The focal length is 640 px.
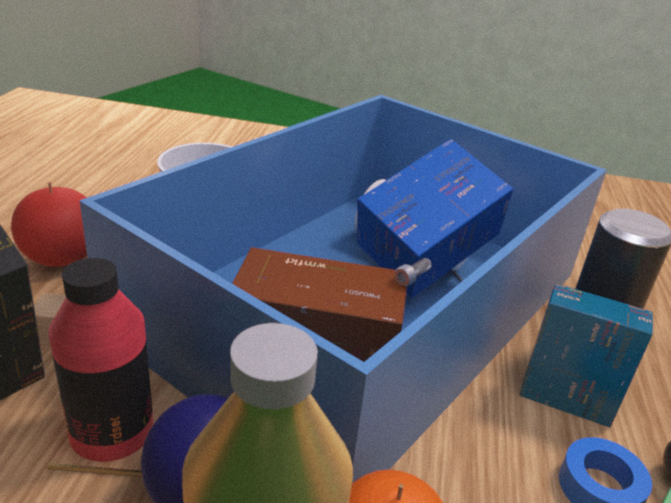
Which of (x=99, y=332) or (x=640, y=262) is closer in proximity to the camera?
(x=99, y=332)

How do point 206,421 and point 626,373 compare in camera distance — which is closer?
point 206,421

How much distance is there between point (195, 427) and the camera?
13.98 inches

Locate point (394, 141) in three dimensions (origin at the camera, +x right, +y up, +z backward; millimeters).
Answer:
(67, 126, -729)

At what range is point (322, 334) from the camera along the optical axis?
1.516 ft

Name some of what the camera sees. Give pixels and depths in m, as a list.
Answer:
- box (586, 354): 0.461 m

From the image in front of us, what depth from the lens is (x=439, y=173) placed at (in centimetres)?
55.4

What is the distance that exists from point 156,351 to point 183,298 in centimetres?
7.6

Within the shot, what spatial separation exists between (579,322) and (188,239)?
326 mm

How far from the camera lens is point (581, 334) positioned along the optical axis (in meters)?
0.46

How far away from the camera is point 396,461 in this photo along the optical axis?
43.8 centimetres

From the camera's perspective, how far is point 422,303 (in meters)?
0.59

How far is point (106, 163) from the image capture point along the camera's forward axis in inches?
31.04

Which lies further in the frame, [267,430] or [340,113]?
[340,113]

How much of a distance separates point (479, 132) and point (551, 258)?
6.52 inches

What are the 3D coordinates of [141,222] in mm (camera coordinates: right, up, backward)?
(-155, 23, -510)

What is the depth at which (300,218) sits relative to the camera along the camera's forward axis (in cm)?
68.5

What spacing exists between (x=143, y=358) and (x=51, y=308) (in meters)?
0.14
